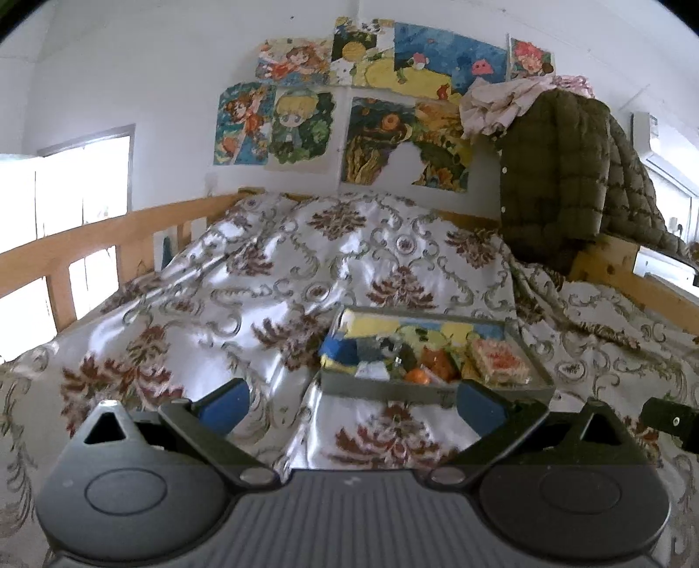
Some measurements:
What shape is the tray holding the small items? Rectangular
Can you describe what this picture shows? A gripper faces a tray of assorted small items on a patterned cloth, with wooden rails, a dark quilted item and colourful pictures on a white wall behind.
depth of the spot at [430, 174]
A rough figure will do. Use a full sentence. From the viewpoint of this photo, the spot at [430, 174] is 1.26 meters away.
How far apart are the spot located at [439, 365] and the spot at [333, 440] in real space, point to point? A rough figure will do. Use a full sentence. The segment joining the spot located at [439, 365] and the spot at [333, 440] has a length of 0.21 meters.
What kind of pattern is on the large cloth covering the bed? Dark red floral motifs and grey scrolls
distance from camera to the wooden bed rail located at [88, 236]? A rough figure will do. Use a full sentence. The wooden bed rail located at [88, 236] sits 0.39 meters from the camera.
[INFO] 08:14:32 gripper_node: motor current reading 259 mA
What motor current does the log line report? 259 mA
